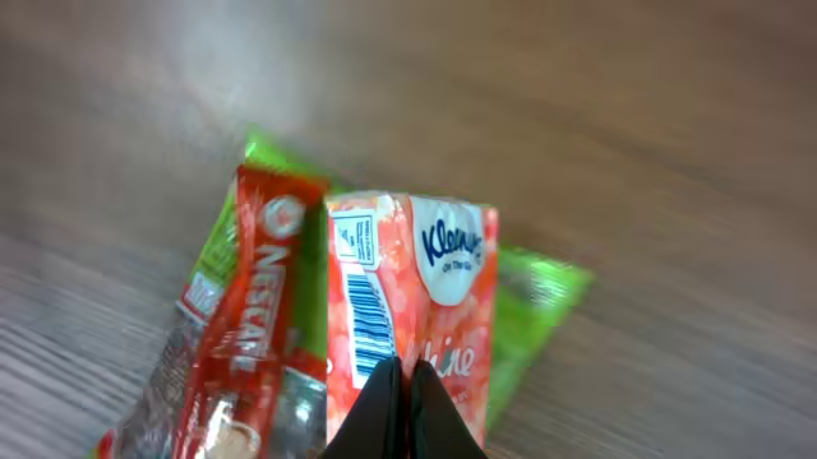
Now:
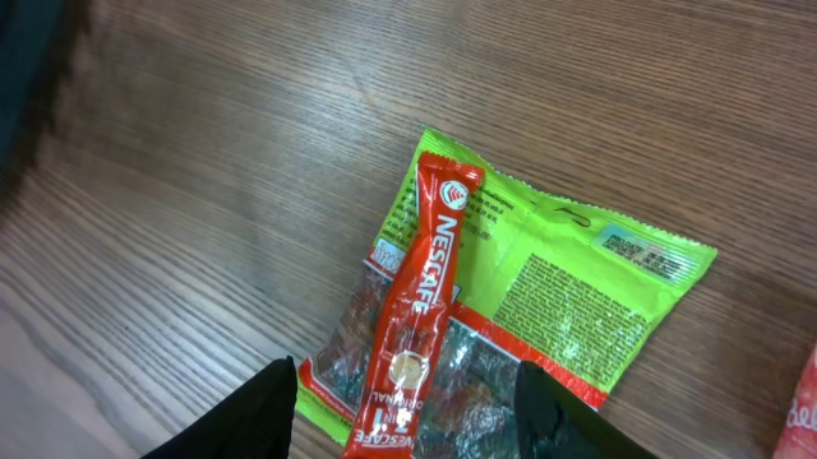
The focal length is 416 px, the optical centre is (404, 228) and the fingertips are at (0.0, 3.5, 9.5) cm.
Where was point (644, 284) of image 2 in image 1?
[512, 316]
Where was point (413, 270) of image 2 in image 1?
[231, 318]
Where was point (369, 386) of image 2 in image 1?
out of view
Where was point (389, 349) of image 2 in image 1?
[202, 424]
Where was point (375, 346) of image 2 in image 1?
[183, 421]
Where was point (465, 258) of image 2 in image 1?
[304, 293]
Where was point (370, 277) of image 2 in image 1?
[184, 325]
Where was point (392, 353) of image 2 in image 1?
[205, 429]
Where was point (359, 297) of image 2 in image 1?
[171, 350]
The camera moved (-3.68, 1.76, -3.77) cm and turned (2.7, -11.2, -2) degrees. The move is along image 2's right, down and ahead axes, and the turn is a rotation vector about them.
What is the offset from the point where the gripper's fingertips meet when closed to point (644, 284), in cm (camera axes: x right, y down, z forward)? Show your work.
Match in image 1: (512, 316)
Lens distortion: small
Corrected for the turn = (512, 316) rotated by (-2.7, 11.2, 2) degrees = (603, 350)
Disparity in y = 350 - 284 = 66 px
Pixels from centre = 350 - 228 = 122 px
Depth = (focal length * move down - pixels from centre * move ahead) / disparity = (416 * 1.76 - 122 * (-3.77)) / 66 = (732.16 - (-459.94)) / 66 = 1192.1 / 66 = 18.1 cm
Right of the camera = (x - centre x) * depth / focal length = (644 - 404) * 18.1 / 416 = 10.4 cm
Down from the camera = (y - centre y) * depth / focal length = (284 - 228) * 18.1 / 416 = 2.4 cm
From the fingertips = (right, down, depth) - fingertips = (10.4, 2.4, 18.1) - (0.0, 3.5, 9.5) = (10.4, -1.1, 8.6) cm
Between the fingers? no
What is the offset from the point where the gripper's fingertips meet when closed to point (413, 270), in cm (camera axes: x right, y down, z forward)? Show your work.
Match in image 1: (231, 318)
Lens distortion: small
Corrected for the turn = (231, 318) rotated by (-2.7, 11.2, 2) degrees = (316, 328)
Disparity in x = 316 - 413 = -97 px
Pixels from centre = 316 - 404 = -88 px
Depth = (focal length * move right - pixels from centre * move ahead) / disparity = (416 * (-3.68) - (-88) * (-3.77)) / (-97) = (-1530.88 - 331.76) / (-97) = -1862.64 / (-97) = 19.2 cm
Right of the camera = (x - centre x) * depth / focal length = (413 - 404) * 19.2 / 416 = 0.4 cm
Down from the camera = (y - centre y) * depth / focal length = (270 - 228) * 19.2 / 416 = 1.9 cm
From the fingertips = (right, down, depth) - fingertips = (0.4, 1.9, 19.2) - (0.0, 3.5, 9.5) = (0.4, -1.6, 9.7) cm
Between the fingers? no
